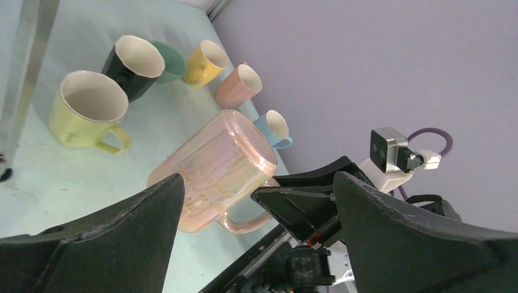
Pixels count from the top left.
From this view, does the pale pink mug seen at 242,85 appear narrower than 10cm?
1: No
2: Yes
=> 2
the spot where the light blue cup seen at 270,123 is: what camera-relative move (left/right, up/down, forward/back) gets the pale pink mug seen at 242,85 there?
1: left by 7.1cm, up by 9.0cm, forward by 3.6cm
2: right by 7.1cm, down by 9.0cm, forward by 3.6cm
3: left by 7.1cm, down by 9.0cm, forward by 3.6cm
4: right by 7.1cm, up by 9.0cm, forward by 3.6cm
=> 2
